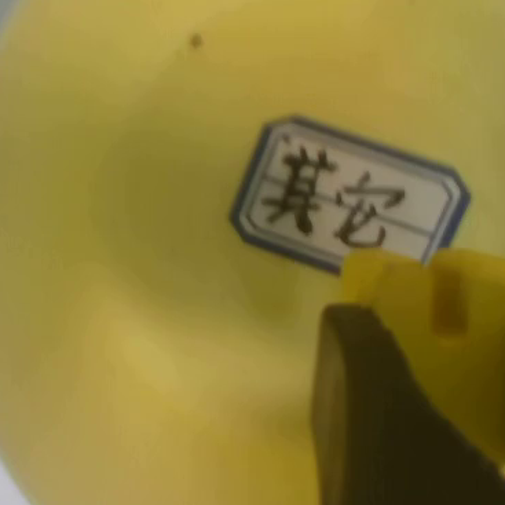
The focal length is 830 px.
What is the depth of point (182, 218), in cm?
15.0
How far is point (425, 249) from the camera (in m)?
0.148
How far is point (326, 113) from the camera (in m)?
0.146
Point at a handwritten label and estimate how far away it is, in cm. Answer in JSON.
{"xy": [347, 205], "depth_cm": 14.8}
